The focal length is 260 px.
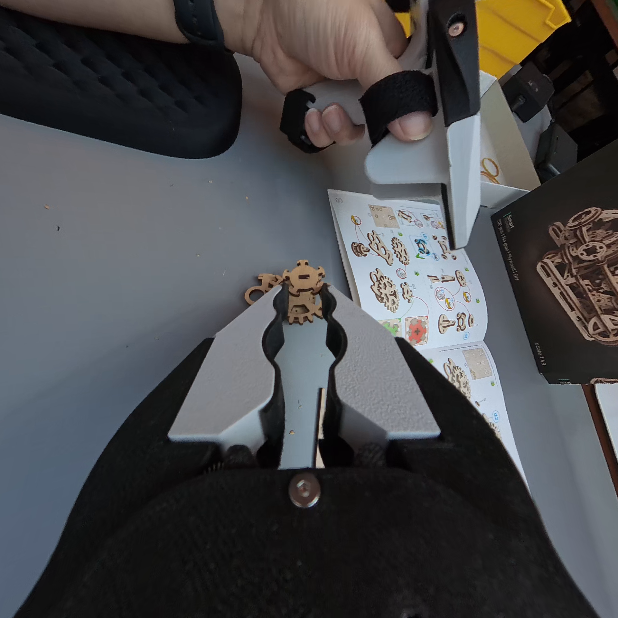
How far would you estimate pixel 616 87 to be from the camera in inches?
50.19

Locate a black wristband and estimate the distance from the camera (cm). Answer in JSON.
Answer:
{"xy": [197, 22], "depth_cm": 15.8}

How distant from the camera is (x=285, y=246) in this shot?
0.203m

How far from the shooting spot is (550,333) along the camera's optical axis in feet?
0.860

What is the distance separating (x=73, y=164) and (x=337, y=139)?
172 mm

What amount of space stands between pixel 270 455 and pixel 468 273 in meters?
0.236

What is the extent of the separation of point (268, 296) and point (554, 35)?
8.447 ft

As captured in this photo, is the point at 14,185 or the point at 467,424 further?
the point at 14,185

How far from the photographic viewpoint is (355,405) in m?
0.070

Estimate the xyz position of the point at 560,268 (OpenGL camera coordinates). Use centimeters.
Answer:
(24.6, 3.9, -25.4)

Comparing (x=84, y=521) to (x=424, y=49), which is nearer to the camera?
(x=84, y=521)

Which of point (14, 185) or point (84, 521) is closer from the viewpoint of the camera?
point (84, 521)

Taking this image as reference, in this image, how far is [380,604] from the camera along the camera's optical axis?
0.038 m

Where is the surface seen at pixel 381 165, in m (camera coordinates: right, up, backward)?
(0.043, 0.086, -0.156)

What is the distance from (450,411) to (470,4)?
17.1 cm

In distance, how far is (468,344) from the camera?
9.59 inches

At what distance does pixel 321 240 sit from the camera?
21.7cm

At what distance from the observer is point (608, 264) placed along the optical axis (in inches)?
8.76
